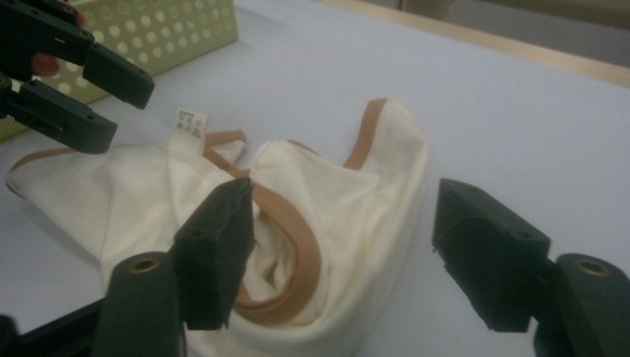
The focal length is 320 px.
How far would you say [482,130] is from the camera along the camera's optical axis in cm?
26.0

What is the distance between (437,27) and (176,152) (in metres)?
0.424

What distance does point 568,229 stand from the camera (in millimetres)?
192

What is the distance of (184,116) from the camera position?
0.589ft

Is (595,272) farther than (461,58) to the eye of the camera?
No

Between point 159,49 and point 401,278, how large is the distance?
31.6 cm

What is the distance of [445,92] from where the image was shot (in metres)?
0.298

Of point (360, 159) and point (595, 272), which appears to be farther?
point (360, 159)

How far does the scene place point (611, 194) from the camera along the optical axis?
0.690 feet

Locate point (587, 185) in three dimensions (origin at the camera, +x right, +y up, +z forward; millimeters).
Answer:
(185, -4, 216)

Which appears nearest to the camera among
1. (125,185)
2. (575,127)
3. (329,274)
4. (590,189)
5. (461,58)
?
(329,274)

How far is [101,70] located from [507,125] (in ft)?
0.972

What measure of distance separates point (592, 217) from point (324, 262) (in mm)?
178

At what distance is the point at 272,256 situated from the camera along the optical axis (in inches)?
7.10

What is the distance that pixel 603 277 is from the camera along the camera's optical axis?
6.1 cm

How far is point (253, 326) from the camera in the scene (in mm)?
127

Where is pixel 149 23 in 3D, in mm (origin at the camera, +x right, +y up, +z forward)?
(-158, 150, 307)
